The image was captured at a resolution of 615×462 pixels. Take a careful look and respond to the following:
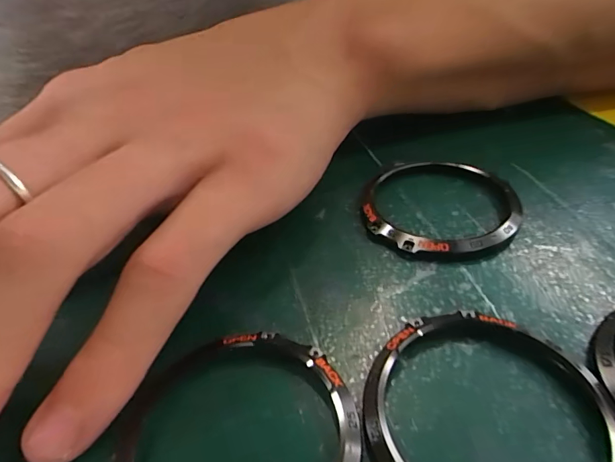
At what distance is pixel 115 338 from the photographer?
0.084 m

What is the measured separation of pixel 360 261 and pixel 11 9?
0.162 meters

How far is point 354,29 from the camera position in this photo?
14.4 cm

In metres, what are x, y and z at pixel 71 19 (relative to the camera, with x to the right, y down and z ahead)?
(-0.094, -0.084, 0.168)

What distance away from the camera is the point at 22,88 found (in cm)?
18.2

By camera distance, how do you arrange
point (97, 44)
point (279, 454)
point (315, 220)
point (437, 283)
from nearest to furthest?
point (279, 454)
point (437, 283)
point (315, 220)
point (97, 44)

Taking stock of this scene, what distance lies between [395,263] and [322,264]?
0.020m

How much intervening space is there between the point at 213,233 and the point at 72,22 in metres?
0.133

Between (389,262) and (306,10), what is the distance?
0.300ft

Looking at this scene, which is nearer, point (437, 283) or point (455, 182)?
point (437, 283)

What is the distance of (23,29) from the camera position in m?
0.164

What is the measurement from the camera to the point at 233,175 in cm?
10.3

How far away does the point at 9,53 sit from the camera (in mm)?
171

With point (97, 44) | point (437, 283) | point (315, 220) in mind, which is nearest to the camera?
point (437, 283)

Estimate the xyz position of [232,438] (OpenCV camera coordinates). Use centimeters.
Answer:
(-1.5, 4.2, 8.5)

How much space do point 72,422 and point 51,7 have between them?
0.157 meters

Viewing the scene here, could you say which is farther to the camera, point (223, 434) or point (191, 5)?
point (191, 5)

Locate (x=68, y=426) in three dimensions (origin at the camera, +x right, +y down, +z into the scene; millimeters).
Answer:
(-46, 38, 81)

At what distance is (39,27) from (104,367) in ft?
0.492

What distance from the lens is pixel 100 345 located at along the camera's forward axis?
8.4cm

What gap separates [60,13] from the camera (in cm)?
16.5

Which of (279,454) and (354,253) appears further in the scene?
(354,253)

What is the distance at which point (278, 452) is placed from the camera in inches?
3.20
